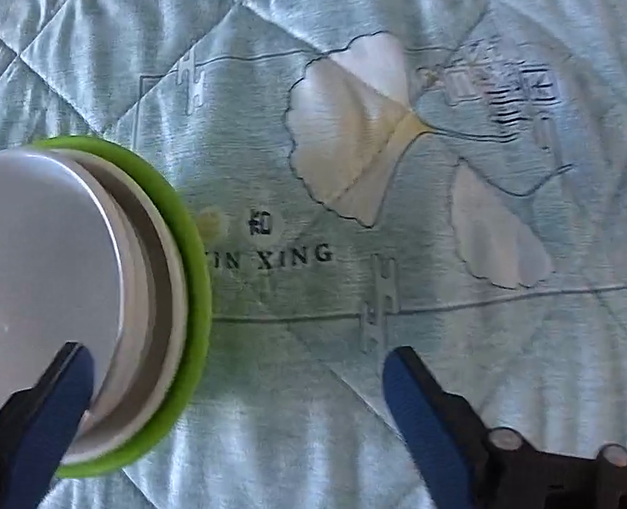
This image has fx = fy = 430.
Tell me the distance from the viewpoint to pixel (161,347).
Around 4.5 inches.
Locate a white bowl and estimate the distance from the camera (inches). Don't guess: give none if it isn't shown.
(24,284), 4.5 inches
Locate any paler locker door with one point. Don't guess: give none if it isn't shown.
none
